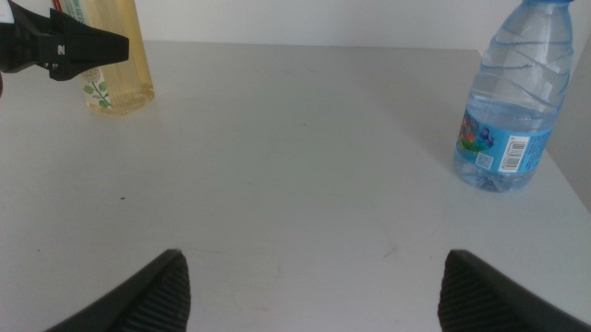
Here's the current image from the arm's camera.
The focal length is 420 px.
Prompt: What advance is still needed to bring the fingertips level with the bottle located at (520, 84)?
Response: around 194 mm

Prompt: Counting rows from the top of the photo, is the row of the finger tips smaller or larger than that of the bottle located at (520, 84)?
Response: larger

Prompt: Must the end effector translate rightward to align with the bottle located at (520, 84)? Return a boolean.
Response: true

